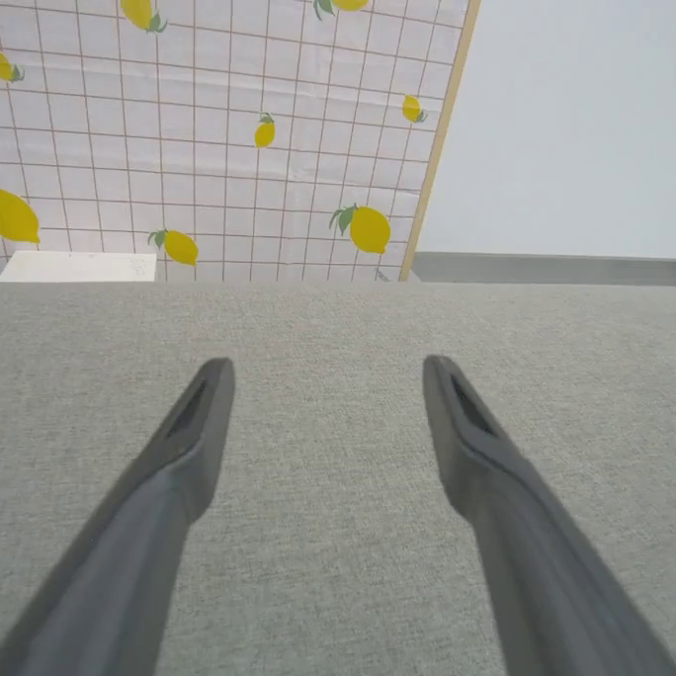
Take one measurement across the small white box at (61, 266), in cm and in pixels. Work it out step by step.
True size ≈ 21.7 cm
Endpoints: (4, 266), (156, 266)
Size in the image = 156 − 4 = 152 px
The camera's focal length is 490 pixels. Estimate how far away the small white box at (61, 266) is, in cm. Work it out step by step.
Depth = focal length × true size / size in the image = 490 × 21.7 / 152 = 70.0 cm
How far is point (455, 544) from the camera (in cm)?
18.5
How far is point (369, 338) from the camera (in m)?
0.296
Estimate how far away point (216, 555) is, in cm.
17.1
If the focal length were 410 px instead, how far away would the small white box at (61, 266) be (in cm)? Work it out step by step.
Depth = focal length × true size / size in the image = 410 × 21.7 / 152 = 58.5 cm
